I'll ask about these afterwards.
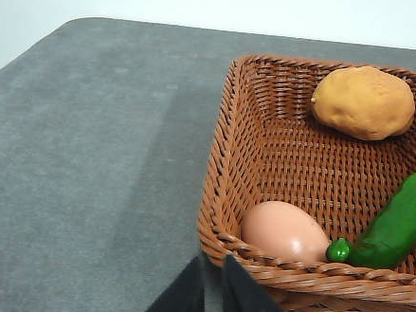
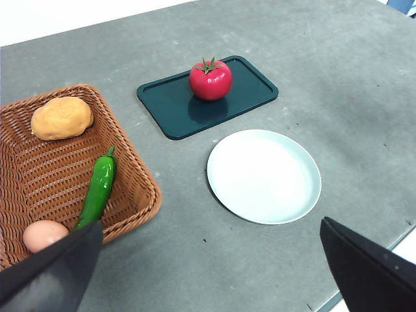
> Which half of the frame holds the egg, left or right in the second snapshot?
Left
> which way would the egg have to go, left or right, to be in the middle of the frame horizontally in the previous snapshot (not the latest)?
Left
